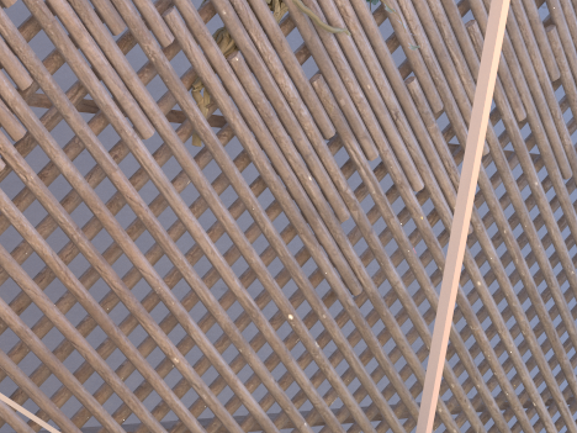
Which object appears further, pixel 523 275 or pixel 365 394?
pixel 523 275

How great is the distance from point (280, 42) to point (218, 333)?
6.05 feet

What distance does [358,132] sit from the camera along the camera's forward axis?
2787 mm

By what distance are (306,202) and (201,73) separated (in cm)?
43

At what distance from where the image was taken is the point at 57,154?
2.31 m

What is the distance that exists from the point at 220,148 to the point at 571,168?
127 centimetres

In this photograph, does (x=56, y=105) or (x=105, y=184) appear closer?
(x=56, y=105)

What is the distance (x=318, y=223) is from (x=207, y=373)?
5.41 feet

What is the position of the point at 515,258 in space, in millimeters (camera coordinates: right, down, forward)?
(690, 134, 3209)

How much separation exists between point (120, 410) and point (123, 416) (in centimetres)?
2

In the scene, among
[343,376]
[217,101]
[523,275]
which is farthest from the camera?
[523,275]

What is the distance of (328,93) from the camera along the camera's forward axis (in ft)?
8.89

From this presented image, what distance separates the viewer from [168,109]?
253cm

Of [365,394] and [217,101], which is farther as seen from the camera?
[365,394]

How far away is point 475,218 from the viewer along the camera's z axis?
10.1 ft

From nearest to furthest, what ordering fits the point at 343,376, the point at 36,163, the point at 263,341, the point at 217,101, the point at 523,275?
1. the point at 217,101
2. the point at 263,341
3. the point at 343,376
4. the point at 523,275
5. the point at 36,163

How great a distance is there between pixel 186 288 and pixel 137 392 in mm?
1576

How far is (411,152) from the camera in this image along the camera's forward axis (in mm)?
2904

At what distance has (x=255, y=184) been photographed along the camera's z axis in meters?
2.69

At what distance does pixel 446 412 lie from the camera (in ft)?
10.3

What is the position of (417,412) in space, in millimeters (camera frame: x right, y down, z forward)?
(393, 579, 3062)

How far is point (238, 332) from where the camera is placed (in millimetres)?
2645

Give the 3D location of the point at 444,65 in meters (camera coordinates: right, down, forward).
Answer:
(0.41, -0.37, 2.93)
